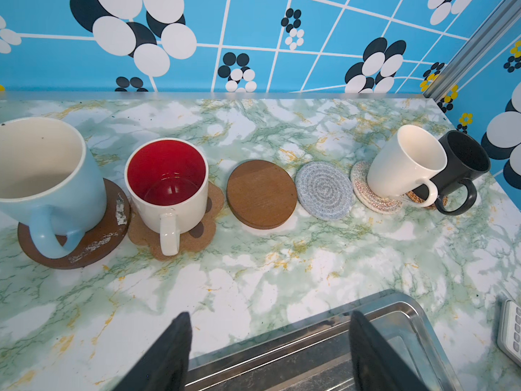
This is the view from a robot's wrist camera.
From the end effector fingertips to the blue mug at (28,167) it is 291 mm.
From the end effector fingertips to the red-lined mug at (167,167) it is 266 mm.
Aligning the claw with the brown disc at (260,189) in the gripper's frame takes 8 mm left and 82 mm down.
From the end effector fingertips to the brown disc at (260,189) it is 282 mm.
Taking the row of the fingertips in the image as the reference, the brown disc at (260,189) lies above it.
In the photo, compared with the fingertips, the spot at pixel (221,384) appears lower.
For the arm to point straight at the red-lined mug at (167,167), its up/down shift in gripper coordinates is 32 mm down.
